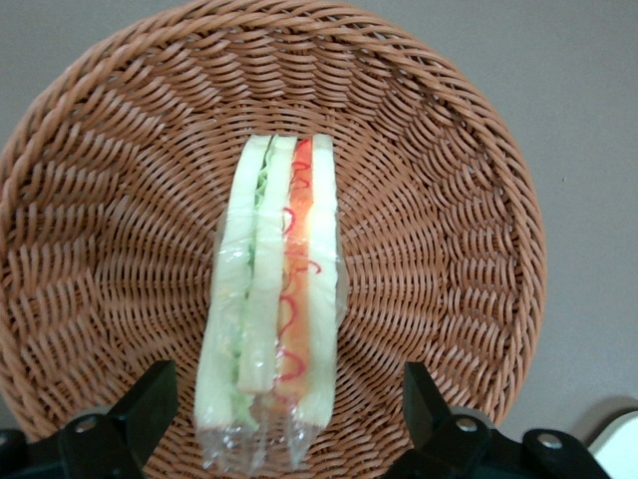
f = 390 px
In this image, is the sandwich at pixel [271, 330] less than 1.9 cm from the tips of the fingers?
no

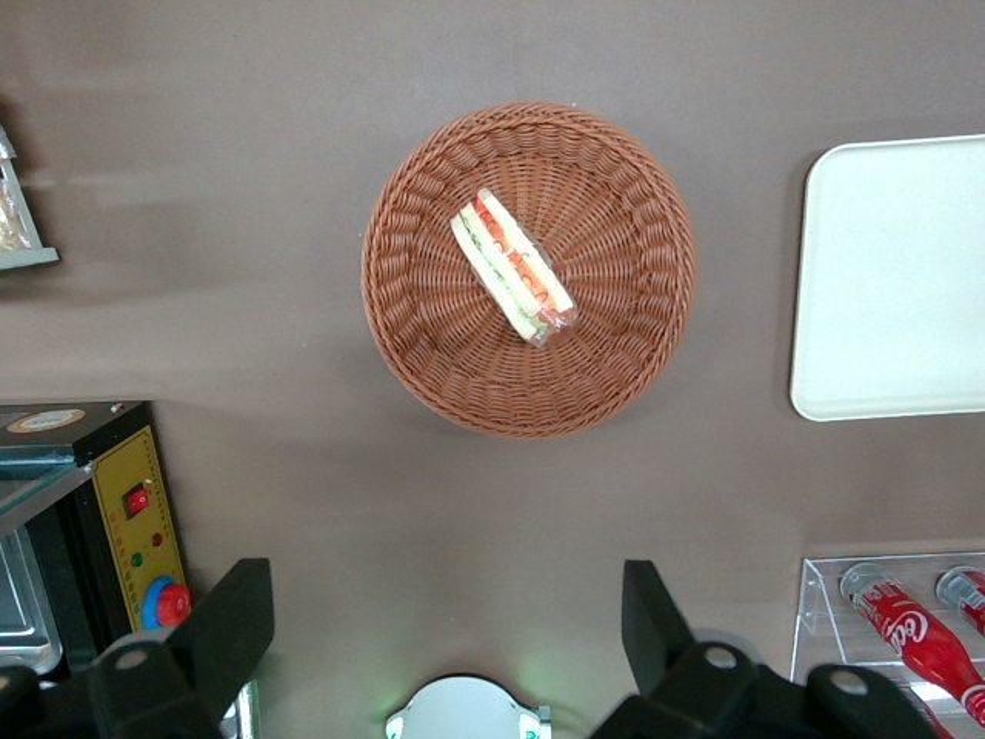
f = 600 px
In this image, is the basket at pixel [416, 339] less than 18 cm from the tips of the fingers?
no

